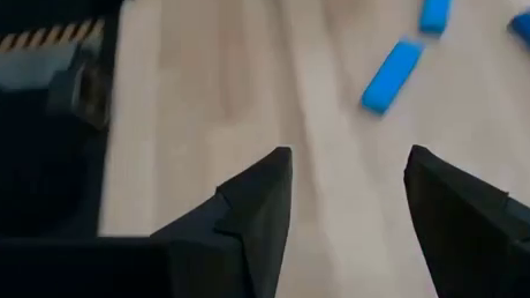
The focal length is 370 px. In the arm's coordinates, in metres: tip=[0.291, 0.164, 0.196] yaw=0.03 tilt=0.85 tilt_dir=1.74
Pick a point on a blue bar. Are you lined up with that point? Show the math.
Blue bar: pixel (380, 92)
Where the gripper would land if lowered vertically: (368, 241)
Offset right in the picture ≈ 0.018 m
Offset up in the picture ≈ 0.124 m
Picture right, in the arm's axes = (cos(yaw), sin(yaw)) = (cos(0.03), sin(0.03)) = (1.000, 0.030)
Picture up, in the arm's axes = (-sin(yaw), cos(yaw)) = (-0.030, 1.000)
Move = offset right × picture right + offset up × picture up = 0.018 × (1.000, 0.030) + 0.124 × (-0.030, 1.000) = (0.014, 0.125) m
Goal = tip + move = (0.291, 0.164) + (0.014, 0.125) = (0.305, 0.289) m
Distance to move = √(0.014² + 0.125²) = 0.126 m
Lined up (within 0.02 m)? 0.126 ≥ 0.02, so no
